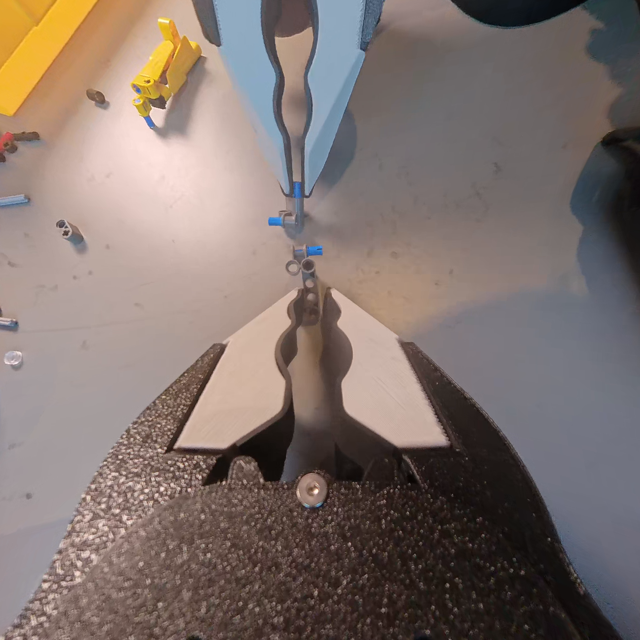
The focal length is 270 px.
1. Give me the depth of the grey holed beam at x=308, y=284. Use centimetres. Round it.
Estimated at 14 cm.
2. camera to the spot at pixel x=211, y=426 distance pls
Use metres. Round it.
Estimated at 0.07 m.
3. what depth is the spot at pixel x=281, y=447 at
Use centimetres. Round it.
I'd say 8 cm.
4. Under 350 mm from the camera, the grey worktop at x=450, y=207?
yes
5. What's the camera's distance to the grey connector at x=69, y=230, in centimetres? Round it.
The depth is 17 cm.
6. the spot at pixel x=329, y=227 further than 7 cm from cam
yes
